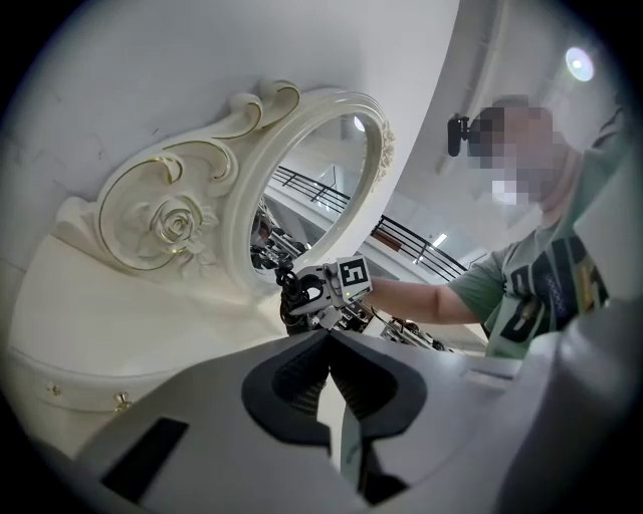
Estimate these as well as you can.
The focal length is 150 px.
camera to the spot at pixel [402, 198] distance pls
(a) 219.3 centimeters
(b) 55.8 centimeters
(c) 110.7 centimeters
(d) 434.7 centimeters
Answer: (d)
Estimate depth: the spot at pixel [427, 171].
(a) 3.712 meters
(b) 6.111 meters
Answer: (a)
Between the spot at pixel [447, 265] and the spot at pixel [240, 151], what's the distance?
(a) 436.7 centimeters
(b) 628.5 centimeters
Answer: (a)
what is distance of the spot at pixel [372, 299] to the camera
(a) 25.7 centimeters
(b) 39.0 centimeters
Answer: (b)
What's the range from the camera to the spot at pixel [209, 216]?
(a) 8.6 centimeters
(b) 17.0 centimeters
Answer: (b)
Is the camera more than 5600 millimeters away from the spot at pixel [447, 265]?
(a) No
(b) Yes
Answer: (a)
